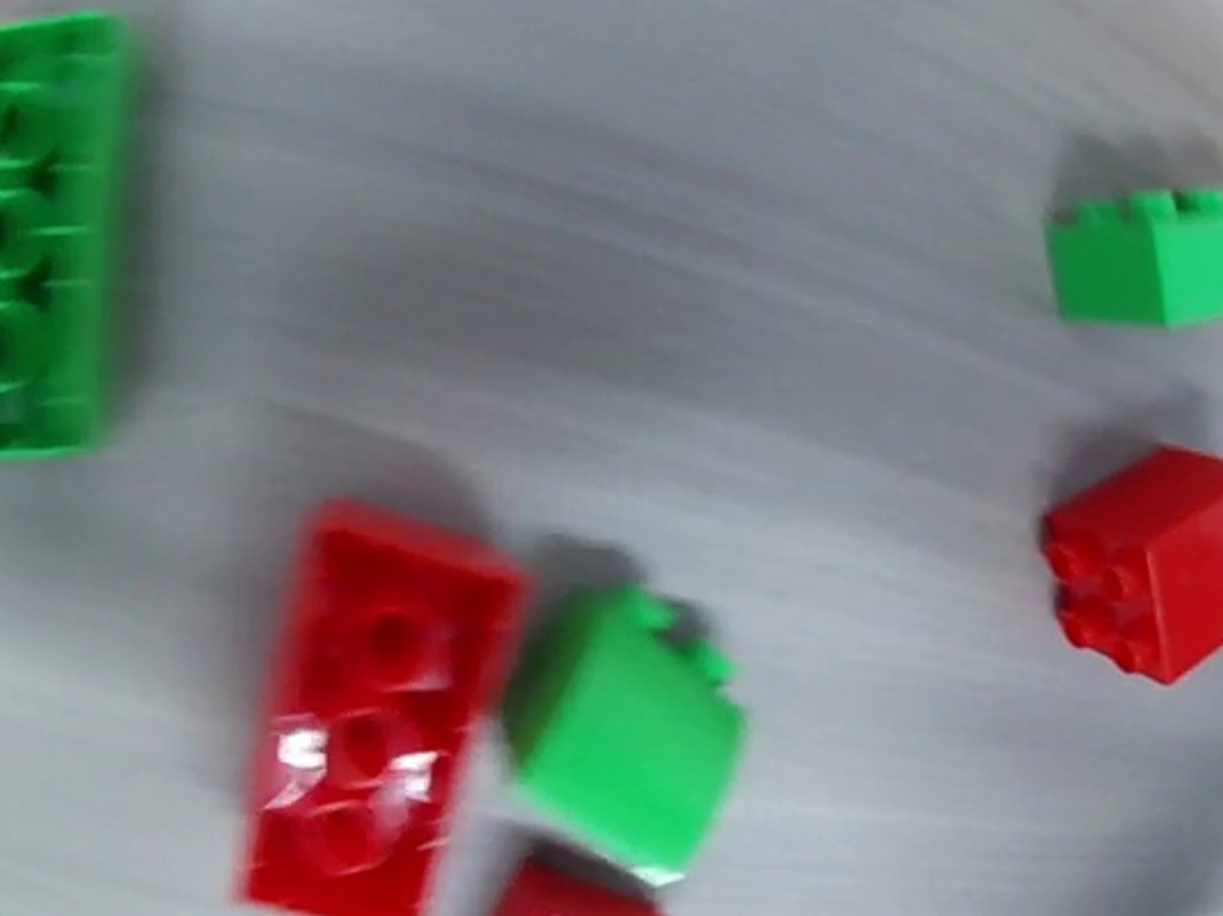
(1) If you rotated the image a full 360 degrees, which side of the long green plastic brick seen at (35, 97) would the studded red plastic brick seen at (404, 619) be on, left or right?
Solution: right
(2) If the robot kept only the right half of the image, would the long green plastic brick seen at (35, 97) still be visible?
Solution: no
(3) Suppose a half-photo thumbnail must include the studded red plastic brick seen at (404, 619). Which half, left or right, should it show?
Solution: left
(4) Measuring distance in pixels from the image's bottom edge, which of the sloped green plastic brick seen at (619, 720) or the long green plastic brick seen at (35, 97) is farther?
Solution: the long green plastic brick
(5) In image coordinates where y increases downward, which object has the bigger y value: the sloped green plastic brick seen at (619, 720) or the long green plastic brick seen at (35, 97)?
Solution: the sloped green plastic brick
